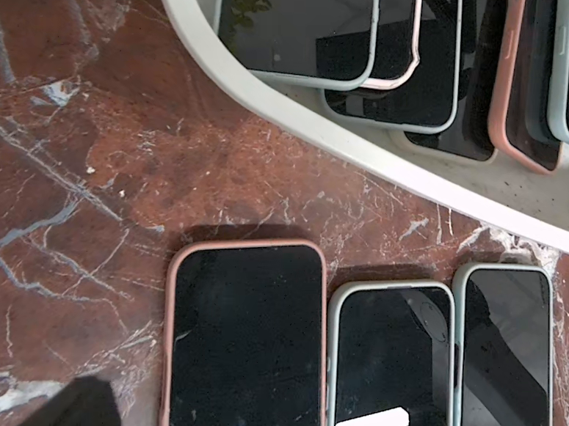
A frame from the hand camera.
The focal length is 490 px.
### From the camera, how far is pixel <427, 28>? Reply in plain English.
Roughly 24.4 centimeters from the viewpoint.

### From this vantage point, how far off is pixel <515, 119>? Reply in plain English.
Approximately 26.8 centimeters.

### Looking at this photo, what's the depth of pixel <320, 6>? Reply in plain English.
Depth: 21.9 centimeters.

### Pixel <38, 386> is it farther from camera than pixel <354, 218>? Yes or no?
no

### I need to know if pixel <146, 275> is closer than 16 centimeters to the camera. Yes or no?
no

### Guess how far pixel <244, 297> is from the lens. Reply in plain English.
Approximately 23.8 centimeters.

